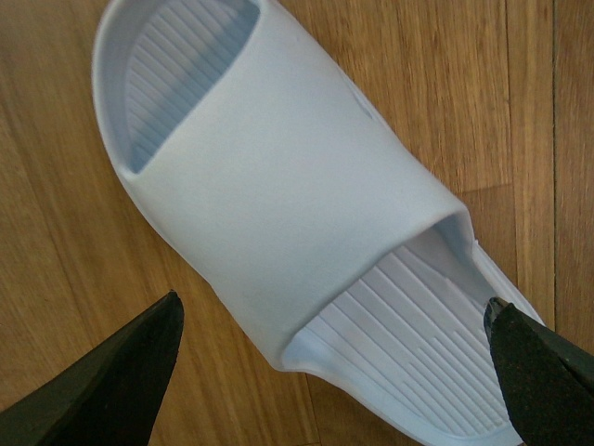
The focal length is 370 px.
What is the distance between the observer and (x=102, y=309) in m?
0.188

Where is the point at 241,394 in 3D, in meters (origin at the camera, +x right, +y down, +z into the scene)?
(-0.030, 0.090, 0.200)

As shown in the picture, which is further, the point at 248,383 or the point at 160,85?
the point at 248,383

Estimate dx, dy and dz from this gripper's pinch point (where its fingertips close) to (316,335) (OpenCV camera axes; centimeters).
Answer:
(0.1, 3.2, 8.1)

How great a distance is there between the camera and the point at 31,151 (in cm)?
16.7

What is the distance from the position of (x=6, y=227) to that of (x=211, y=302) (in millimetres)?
105

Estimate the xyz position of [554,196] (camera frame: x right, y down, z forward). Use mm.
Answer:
(116, -14, 165)

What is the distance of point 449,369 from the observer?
0.603 feet

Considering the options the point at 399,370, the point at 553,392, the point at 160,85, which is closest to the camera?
the point at 553,392

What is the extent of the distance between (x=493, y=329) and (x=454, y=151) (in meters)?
0.091

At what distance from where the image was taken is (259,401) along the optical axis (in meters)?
0.201

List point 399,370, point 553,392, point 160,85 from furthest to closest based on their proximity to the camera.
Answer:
point 399,370 → point 160,85 → point 553,392

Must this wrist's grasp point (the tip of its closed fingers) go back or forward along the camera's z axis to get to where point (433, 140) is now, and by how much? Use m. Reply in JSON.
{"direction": "forward", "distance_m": 0.059}

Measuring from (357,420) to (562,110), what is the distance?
18.0 centimetres

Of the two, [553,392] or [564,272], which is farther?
[564,272]

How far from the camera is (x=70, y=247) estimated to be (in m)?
0.179

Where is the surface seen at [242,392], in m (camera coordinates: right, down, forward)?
(-0.029, 0.089, 0.199)

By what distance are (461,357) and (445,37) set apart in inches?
5.76

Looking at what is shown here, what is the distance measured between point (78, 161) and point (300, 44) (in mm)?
112

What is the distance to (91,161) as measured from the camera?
0.549 ft

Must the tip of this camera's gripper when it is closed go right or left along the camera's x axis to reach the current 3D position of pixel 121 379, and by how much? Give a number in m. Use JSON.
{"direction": "left", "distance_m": 0.043}

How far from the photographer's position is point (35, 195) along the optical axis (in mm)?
173

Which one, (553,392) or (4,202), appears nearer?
(553,392)

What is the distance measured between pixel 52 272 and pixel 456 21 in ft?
0.712

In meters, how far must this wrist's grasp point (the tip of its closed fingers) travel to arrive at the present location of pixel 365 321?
0.085

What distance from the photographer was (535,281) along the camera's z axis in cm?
17.5

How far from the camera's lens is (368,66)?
0.504ft
